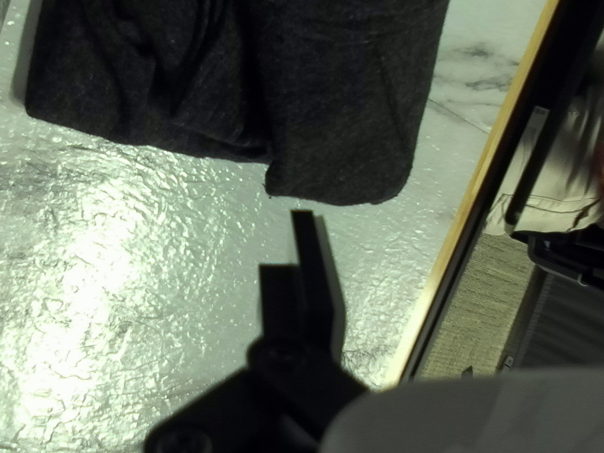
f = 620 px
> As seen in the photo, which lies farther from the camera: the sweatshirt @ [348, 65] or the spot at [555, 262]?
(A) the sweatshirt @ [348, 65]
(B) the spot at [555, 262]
B
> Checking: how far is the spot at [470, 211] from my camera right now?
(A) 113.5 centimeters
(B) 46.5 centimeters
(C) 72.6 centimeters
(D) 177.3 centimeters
B
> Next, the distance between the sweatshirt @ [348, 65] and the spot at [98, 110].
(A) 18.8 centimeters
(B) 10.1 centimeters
B
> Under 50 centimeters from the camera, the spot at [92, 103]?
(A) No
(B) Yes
B
